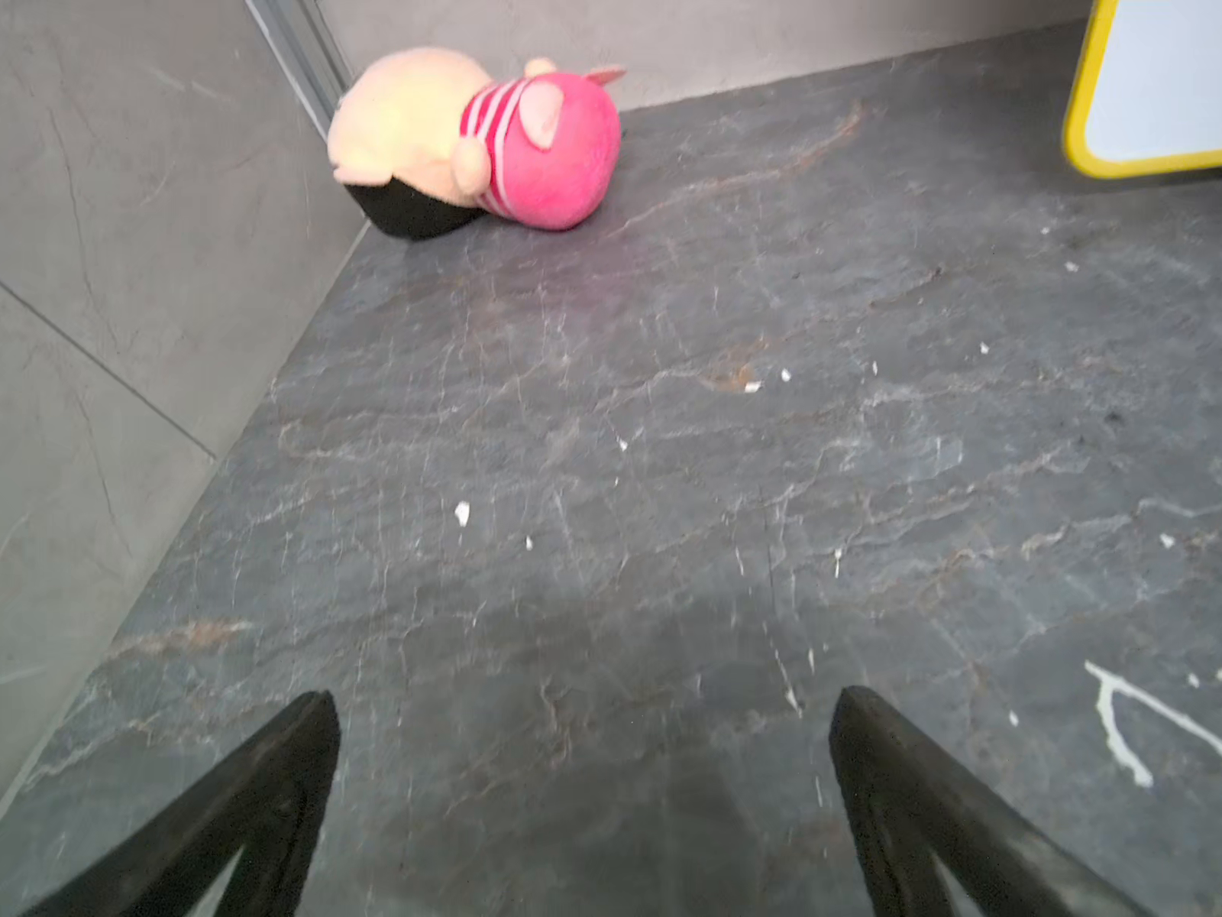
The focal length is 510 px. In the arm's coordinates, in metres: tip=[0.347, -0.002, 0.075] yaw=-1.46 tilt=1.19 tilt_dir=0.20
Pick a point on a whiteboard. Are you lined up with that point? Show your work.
Whiteboard: pixel (1172, 119)
Spot straight below the gripper: (634, 788)
Gap right in the picture ≈ 0.232 m
Gap up in the picture ≈ 0.192 m
Picture right, in the arm's axes = (cos(yaw), sin(yaw)) = (cos(-1.46), sin(-1.46)) = (0.111, -0.994)
Picture up, in the arm's axes = (-sin(yaw), cos(yaw)) = (0.994, 0.111)
Move = gap right × picture right + gap up × picture up = 0.232 × (0.111, -0.994) + 0.192 × (0.994, 0.111) = (0.217, -0.209) m
Goal = tip + move = (0.347, -0.002) + (0.217, -0.209) = (0.564, -0.211) m
Distance to move = √(0.217² + (-0.209)²) = 0.301 m
Lined up (within 0.02 m)? 0.301 ≥ 0.02, so no
